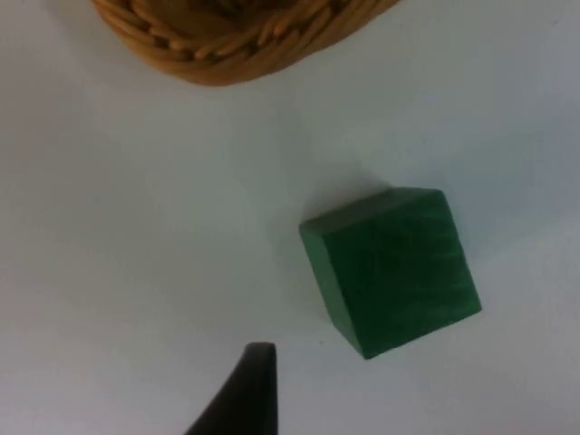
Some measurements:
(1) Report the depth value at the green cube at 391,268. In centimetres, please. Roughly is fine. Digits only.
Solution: 20
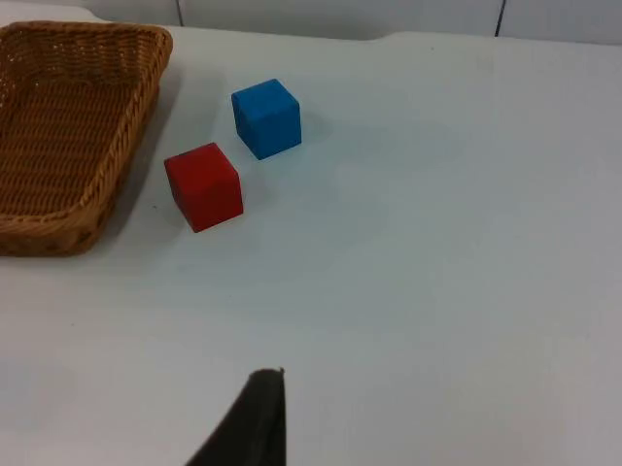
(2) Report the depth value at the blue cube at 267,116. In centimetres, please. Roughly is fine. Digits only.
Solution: 55
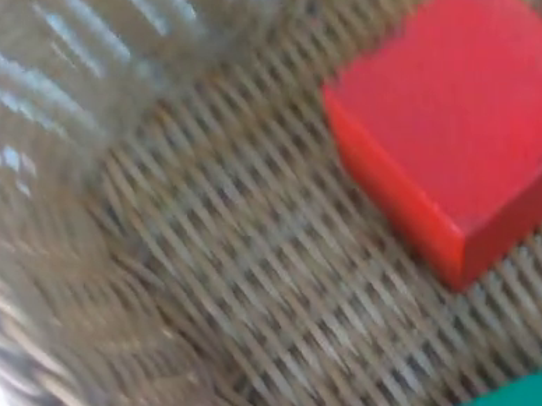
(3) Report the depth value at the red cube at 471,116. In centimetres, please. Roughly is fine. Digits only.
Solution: 19
